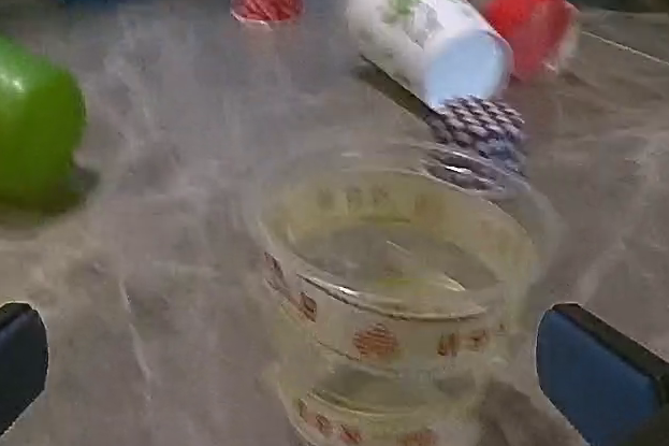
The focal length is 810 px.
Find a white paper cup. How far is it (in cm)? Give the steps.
Pixel: (418, 29)
Endpoints: (384, 71), (465, 0)
Span in pixels = sqrt((465 - 384)^2 + (71 - 0)^2) = 108 px
Real span: about 5.6 cm
Depth = focal length * real span / span in pixels = 810 * 5.6 / 108 = 42.0 cm
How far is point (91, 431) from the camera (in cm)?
20.8
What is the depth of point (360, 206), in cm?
21.5
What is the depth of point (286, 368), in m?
0.20
